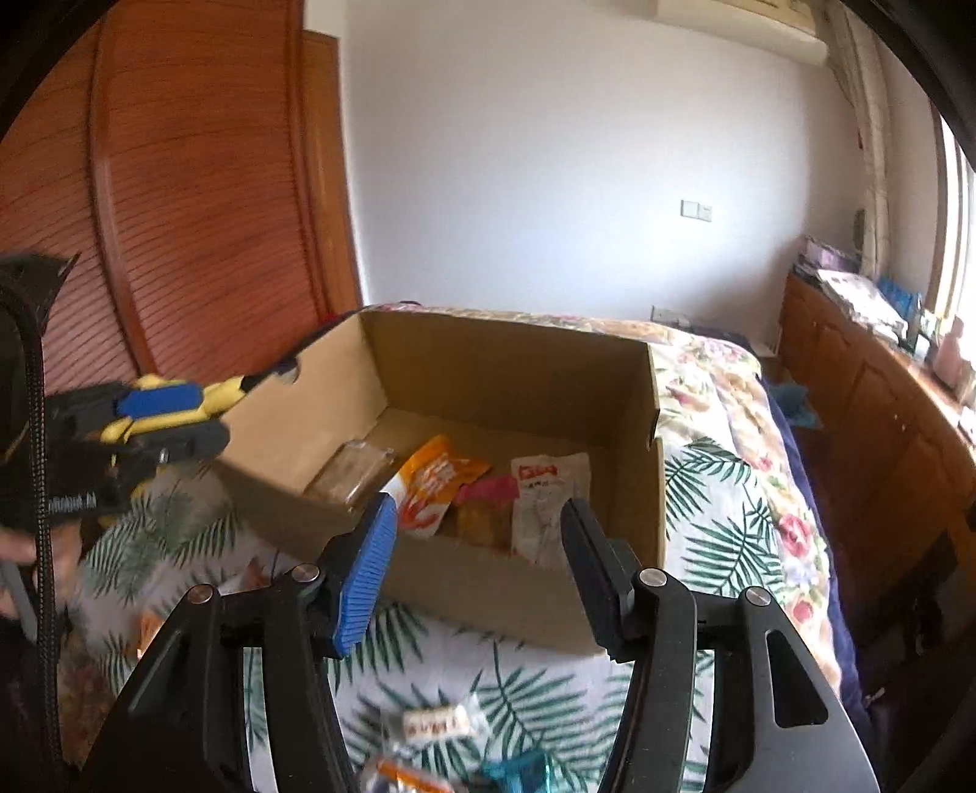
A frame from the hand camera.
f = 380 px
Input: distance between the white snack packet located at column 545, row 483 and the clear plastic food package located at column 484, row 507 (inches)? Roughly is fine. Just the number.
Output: 3
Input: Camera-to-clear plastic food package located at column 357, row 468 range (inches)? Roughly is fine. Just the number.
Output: 13
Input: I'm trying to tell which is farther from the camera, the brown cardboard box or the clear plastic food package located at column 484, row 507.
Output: brown cardboard box
